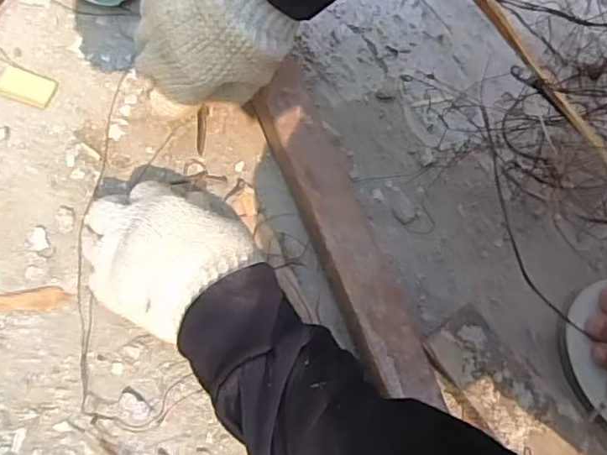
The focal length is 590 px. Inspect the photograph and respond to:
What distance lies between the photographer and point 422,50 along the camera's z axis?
46.5 centimetres

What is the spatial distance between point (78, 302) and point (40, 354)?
4.2cm

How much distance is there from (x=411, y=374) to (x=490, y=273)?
0.10 metres

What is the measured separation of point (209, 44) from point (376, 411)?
22.2cm

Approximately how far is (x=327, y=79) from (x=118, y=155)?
17.0cm

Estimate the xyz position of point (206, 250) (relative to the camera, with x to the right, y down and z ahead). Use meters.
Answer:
(-0.057, 0.014, 0.348)

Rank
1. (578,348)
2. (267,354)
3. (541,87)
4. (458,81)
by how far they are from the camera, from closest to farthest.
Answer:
(267,354)
(541,87)
(578,348)
(458,81)

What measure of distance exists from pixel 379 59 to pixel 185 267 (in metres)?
0.23

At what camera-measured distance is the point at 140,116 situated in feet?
1.50

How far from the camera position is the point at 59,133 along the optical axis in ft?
1.50

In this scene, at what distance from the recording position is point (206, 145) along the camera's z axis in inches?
17.74

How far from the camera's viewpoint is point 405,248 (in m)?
0.43

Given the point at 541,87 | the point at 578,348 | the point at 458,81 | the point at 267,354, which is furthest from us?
the point at 458,81

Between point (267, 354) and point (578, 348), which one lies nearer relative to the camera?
point (267, 354)

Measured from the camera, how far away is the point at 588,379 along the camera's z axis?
0.39m

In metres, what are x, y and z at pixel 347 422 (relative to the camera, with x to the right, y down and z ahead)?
(0.020, 0.088, 0.264)

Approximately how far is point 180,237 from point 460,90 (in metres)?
0.25

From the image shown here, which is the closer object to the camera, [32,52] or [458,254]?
[458,254]

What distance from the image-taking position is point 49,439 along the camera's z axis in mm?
401

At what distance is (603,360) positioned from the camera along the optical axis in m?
0.39

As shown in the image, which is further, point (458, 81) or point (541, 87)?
point (458, 81)

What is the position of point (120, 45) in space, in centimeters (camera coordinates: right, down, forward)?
(-14.4, -14.3, 47.2)

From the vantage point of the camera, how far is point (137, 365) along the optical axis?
0.41 meters
